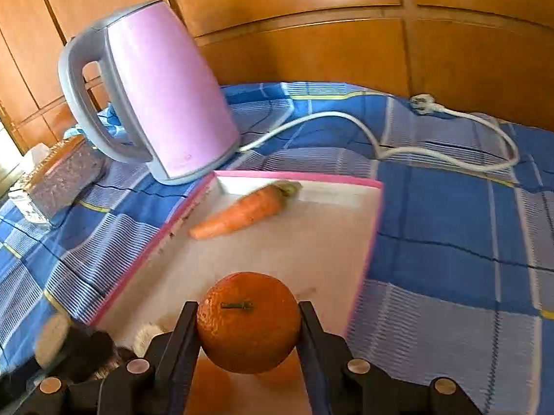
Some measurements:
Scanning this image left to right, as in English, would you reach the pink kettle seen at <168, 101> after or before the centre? Before
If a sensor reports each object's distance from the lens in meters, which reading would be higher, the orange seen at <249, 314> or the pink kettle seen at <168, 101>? The pink kettle
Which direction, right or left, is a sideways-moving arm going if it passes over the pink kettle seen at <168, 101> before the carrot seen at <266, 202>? Right
